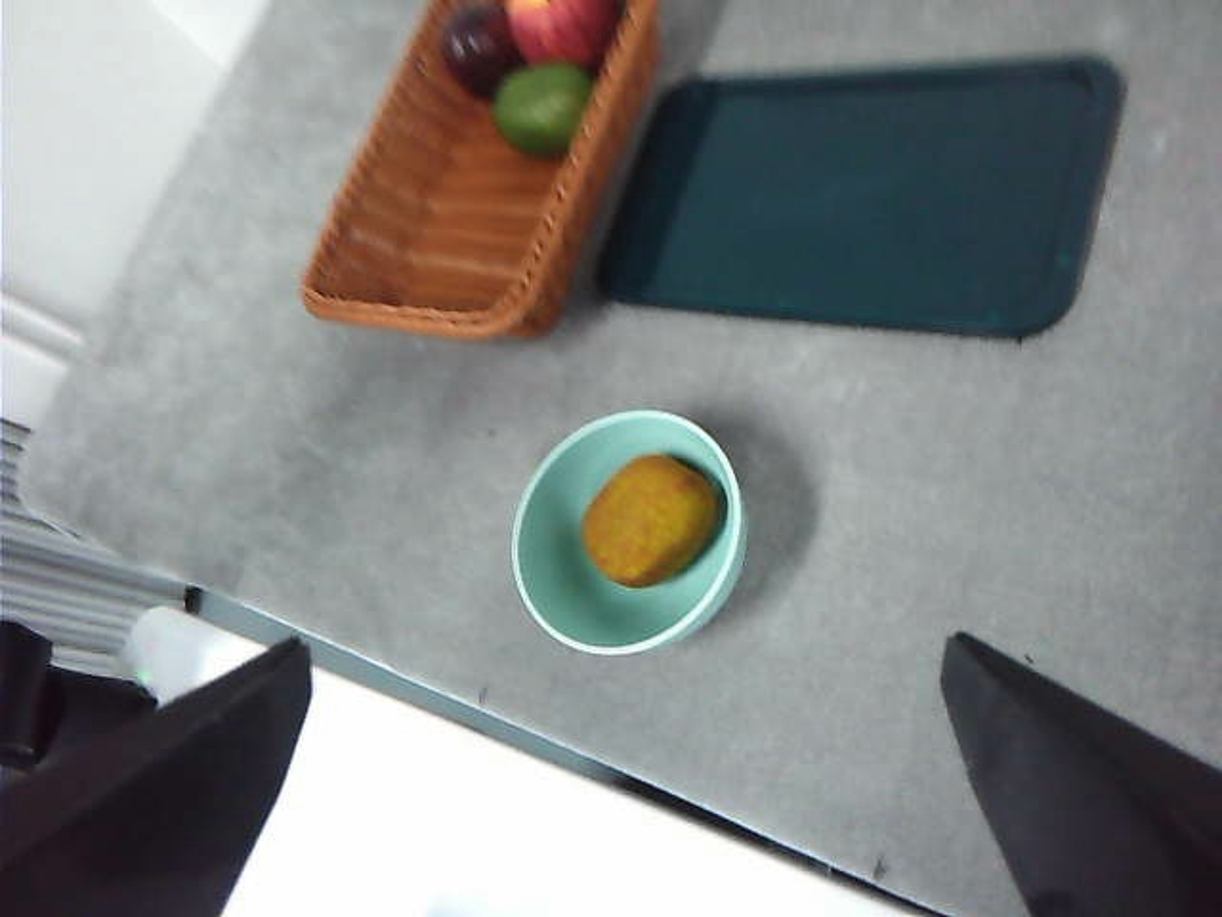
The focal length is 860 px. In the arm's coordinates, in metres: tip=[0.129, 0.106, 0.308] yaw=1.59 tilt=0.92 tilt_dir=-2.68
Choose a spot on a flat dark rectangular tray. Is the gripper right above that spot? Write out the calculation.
Flat dark rectangular tray: at (869, 191)
Spot straight below the gripper: (969, 794)
Error right in the picture: about -0.004 m
Error up in the picture: about 0.308 m
Picture right, in the arm's axes = (cos(yaw), sin(yaw)) = (cos(1.59), sin(1.59)) = (-0.019, 1.000)
Picture up, in the arm's axes = (-sin(yaw), cos(yaw)) = (-1.000, -0.019)
Move = error right * picture right + error up * picture up = -0.004 * (-0.019, 1.000) + 0.308 * (-1.000, -0.019) = (-0.308, -0.010) m
New position = tip + move = (0.129, 0.106) + (-0.308, -0.010) = (-0.179, 0.096) m
Distance to move = sqrt((-0.308)^2 + (-0.010)^2) = 0.308 m
Lined up (within 0.02 m)? 0.308 >= 0.02, so no
